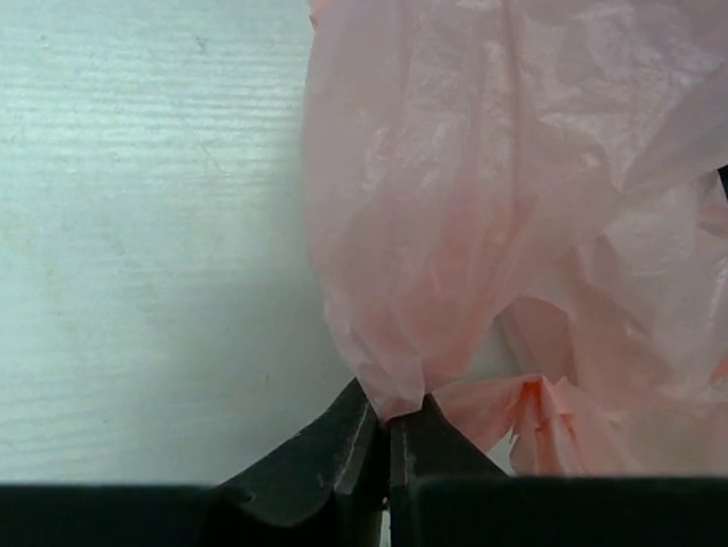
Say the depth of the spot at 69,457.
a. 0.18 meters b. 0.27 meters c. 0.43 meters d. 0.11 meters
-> a.
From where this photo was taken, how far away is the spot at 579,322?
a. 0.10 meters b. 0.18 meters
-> b.
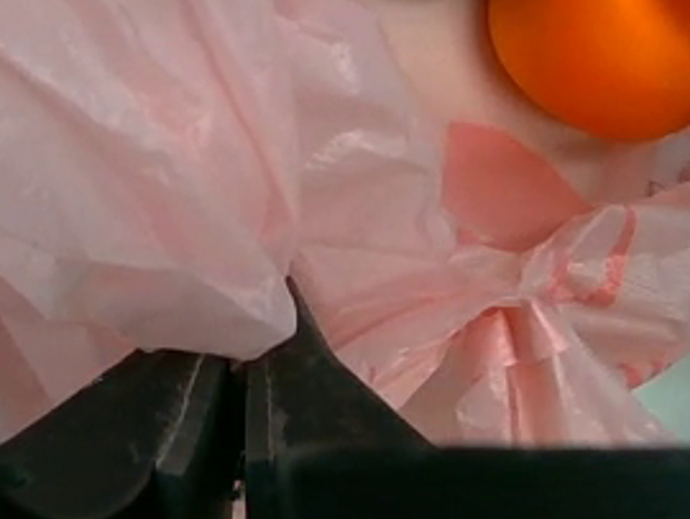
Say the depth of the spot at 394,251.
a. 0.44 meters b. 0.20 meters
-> b.
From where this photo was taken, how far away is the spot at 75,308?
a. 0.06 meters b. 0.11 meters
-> b.
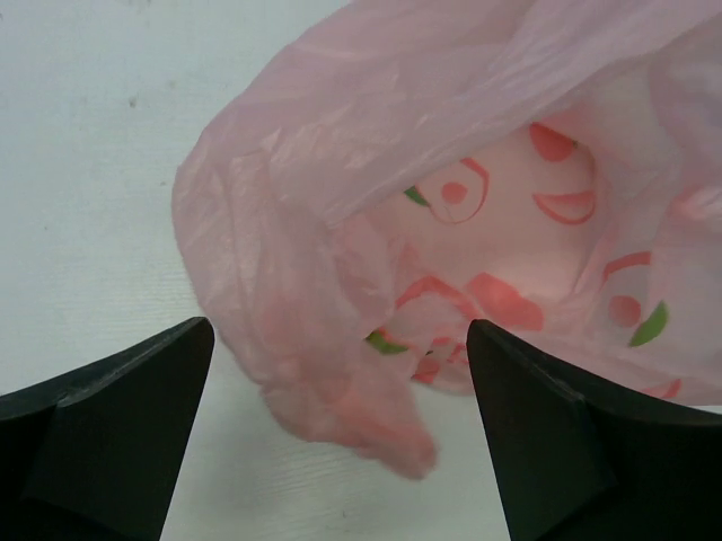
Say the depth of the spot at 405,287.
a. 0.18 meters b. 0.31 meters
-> b.
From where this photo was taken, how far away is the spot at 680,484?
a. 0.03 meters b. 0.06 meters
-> b.
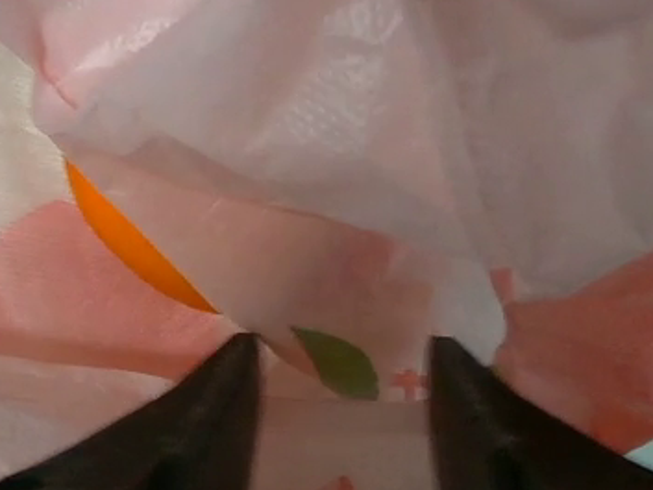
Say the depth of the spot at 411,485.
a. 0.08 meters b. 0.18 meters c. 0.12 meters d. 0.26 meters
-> b.
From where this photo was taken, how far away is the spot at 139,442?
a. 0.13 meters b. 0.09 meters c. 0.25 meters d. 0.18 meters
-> b.
